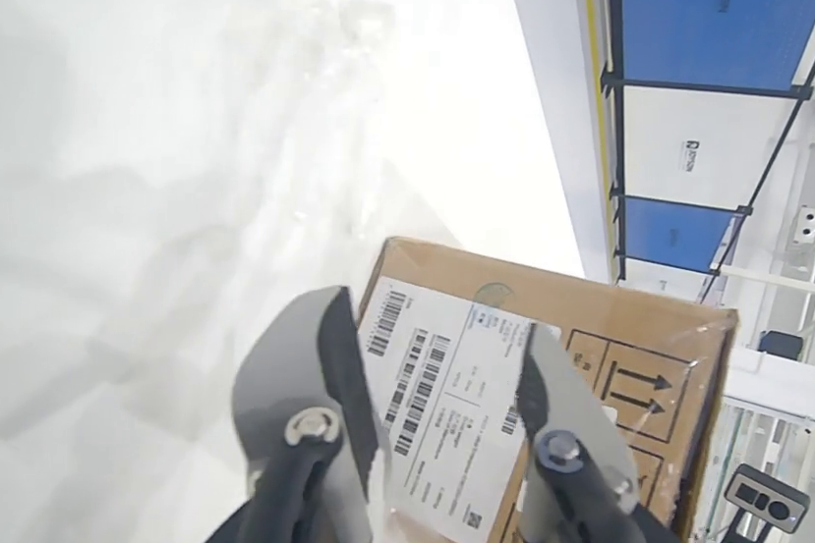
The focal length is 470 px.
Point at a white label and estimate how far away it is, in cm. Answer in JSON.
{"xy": [443, 360], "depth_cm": 21.6}
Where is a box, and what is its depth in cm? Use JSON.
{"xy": [443, 317], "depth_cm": 22.1}
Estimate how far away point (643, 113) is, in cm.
307.8
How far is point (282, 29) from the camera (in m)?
0.15
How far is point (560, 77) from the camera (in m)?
2.25
